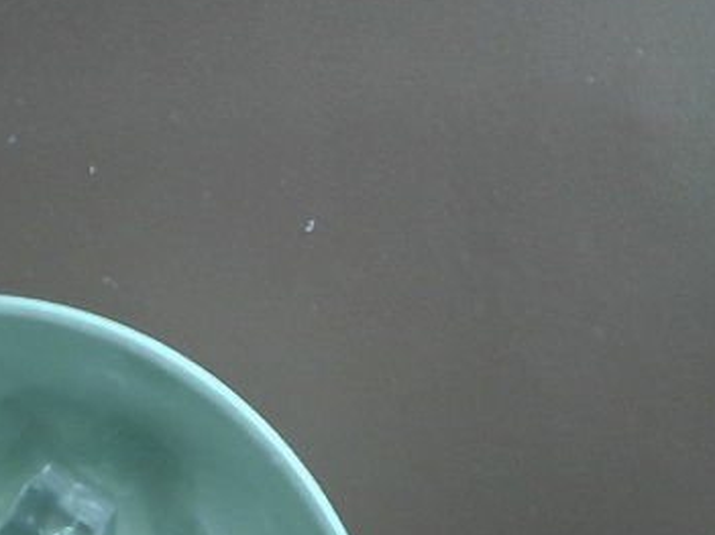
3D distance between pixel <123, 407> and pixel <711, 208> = 0.130 m
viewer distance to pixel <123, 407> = 0.193 m
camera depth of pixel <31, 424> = 0.190 m
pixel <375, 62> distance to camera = 0.202 m
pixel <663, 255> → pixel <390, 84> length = 0.067 m
